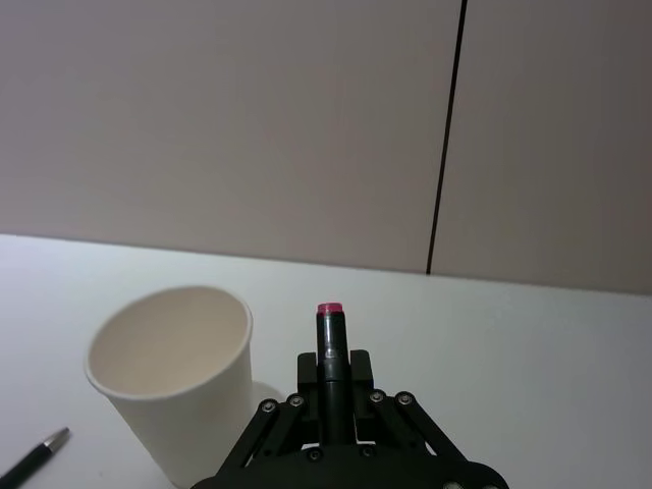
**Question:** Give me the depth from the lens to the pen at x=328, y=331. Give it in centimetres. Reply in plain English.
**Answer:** It's roughly 15.5cm from the lens.

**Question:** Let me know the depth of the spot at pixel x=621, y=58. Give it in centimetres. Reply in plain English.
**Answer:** Roughly 30.7cm.

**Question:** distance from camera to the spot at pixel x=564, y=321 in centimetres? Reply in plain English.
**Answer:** I'd estimate 35.0cm.

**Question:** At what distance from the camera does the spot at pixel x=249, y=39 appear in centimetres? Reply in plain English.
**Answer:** It's roughly 34.9cm from the lens.

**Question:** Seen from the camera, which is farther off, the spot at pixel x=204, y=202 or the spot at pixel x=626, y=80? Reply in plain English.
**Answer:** The spot at pixel x=204, y=202 is further.

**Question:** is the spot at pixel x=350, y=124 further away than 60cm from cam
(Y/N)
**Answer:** N

